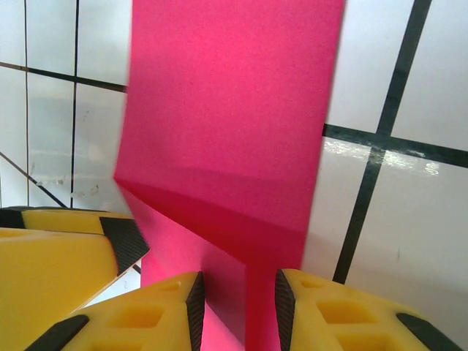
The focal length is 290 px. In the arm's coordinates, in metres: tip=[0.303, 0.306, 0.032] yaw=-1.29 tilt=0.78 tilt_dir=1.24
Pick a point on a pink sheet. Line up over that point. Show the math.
Pink sheet: pixel (229, 83)
Going straight down, the gripper lands at: (270, 269)
Gap right in the picture ≈ -0.016 m
Gap up in the picture ≈ 0.070 m
Picture right, in the arm's axes = (cos(yaw), sin(yaw)) = (cos(-1.29), sin(-1.29)) = (0.277, -0.961)
Picture up, in the arm's axes = (-sin(yaw), cos(yaw)) = (0.961, 0.277)
Move = gap right × picture right + gap up × picture up = -0.016 × (0.277, -0.961) + 0.070 × (0.961, 0.277) = (0.063, 0.035) m
Target = tip + move = (0.303, 0.306) + (0.063, 0.035) = (0.366, 0.341) m
Distance to move = √(0.063² + 0.035²) = 0.072 m
Already lined up (within 0.02 m)? 0.072 ≥ 0.02, so no
